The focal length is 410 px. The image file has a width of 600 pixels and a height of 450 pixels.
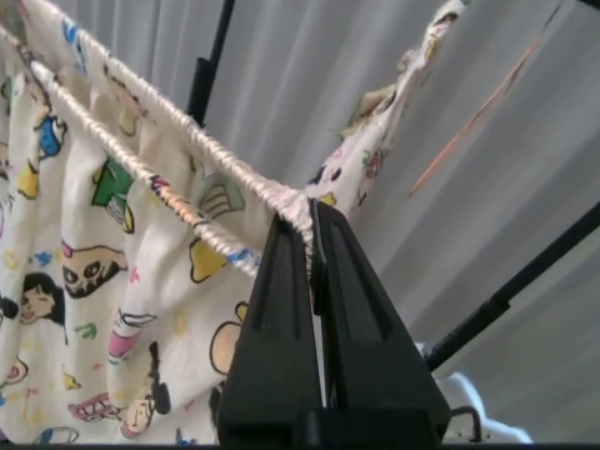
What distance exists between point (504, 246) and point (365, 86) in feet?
2.038

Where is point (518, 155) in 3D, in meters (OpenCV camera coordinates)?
(0.553, -0.177, 1.052)

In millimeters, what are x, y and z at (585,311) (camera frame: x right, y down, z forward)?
(748, 228, 1095)

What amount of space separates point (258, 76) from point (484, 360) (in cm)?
125.9

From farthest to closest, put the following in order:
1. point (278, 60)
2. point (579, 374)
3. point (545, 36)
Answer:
point (278, 60)
point (579, 374)
point (545, 36)

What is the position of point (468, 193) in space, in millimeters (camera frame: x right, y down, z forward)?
(471, -91, 1161)

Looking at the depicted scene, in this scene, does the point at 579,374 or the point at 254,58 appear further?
the point at 254,58

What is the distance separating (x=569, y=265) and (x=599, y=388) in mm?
378

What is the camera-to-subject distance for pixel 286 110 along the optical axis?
146.7 centimetres

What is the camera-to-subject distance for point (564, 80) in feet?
3.128

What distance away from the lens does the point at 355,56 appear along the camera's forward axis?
1.252 m

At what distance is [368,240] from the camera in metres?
1.442

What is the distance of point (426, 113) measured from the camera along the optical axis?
1169mm

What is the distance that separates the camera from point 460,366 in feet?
4.503

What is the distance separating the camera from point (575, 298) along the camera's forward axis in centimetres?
109.5

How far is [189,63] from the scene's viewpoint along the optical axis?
164.2 cm

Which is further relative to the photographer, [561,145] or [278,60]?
[278,60]

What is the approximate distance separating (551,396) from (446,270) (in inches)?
18.78

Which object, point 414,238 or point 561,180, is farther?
point 414,238

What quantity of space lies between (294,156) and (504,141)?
2.362 feet

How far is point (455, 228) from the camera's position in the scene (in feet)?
3.999

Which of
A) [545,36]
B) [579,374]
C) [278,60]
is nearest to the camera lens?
[545,36]

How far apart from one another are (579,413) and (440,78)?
104.2 cm
